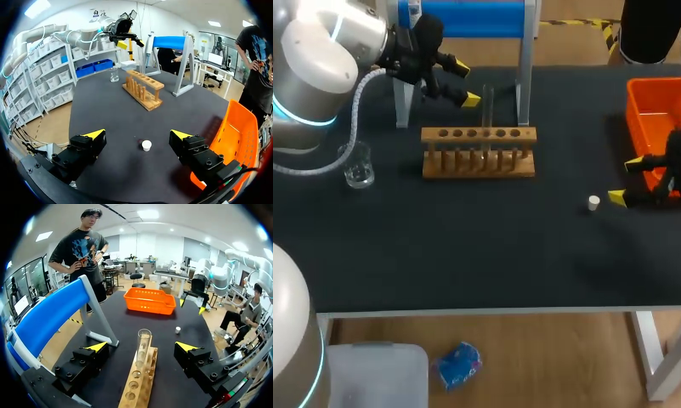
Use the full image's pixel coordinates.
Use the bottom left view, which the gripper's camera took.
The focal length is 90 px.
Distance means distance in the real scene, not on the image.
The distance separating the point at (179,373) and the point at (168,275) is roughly 5.3 feet.
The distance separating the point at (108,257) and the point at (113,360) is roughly 19.2 feet.
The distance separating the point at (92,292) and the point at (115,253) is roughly 19.1 feet.
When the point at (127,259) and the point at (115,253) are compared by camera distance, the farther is the point at (115,253).
